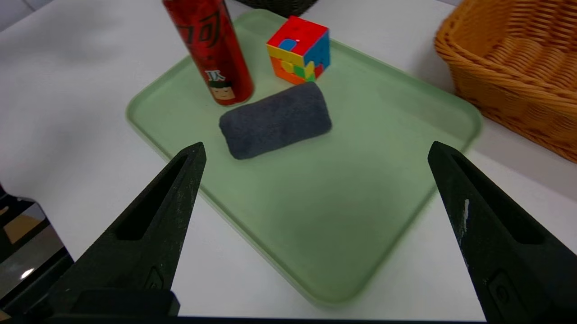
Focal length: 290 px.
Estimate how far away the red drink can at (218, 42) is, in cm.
30.2
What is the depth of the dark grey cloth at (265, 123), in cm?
30.9
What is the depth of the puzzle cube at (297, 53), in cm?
34.1
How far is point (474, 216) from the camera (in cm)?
8.5
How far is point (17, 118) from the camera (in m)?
0.443
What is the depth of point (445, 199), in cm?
10.5
